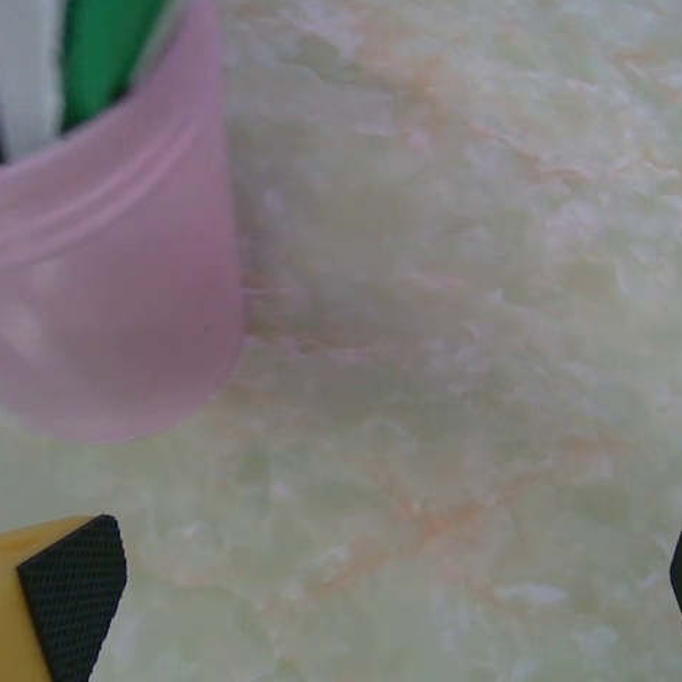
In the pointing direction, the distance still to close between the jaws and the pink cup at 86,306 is 1.6 in.
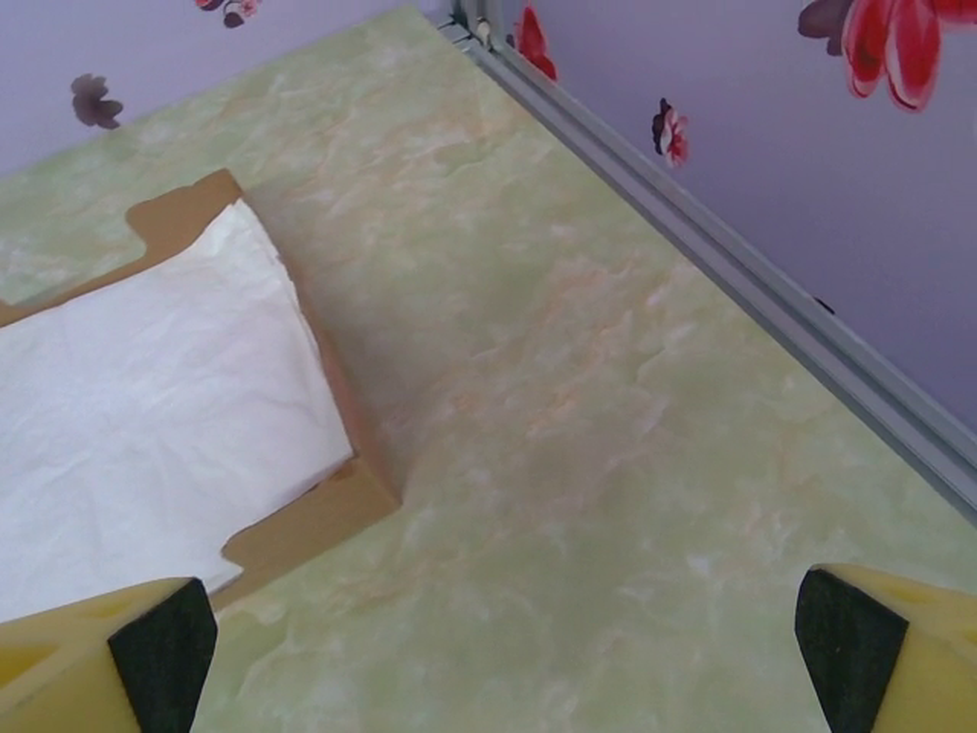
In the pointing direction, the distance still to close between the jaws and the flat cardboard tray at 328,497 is 4.6 in.
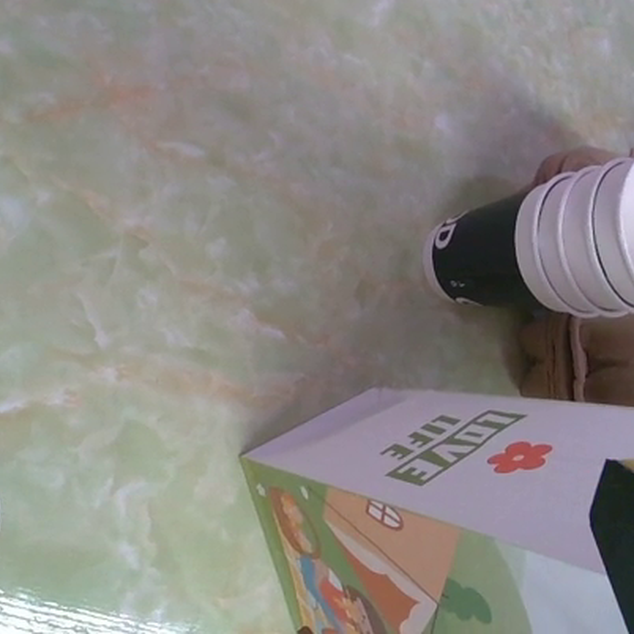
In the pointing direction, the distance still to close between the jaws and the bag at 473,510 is 3.3 in.
